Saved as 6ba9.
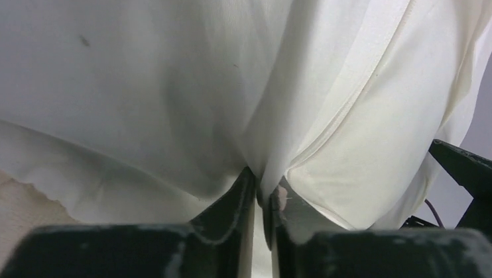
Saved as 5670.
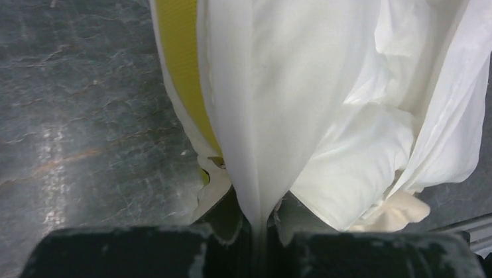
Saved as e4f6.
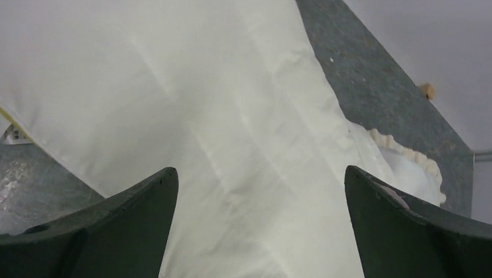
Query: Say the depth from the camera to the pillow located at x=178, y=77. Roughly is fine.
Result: About 277 mm from the camera.
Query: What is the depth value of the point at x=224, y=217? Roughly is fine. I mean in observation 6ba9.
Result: Somewhere near 83 mm.
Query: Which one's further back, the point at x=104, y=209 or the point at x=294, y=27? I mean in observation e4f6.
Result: The point at x=294, y=27.
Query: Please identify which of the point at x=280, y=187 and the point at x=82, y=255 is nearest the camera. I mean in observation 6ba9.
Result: The point at x=82, y=255 is closest.
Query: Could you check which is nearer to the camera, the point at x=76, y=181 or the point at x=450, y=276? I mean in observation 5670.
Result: The point at x=450, y=276, it seems.
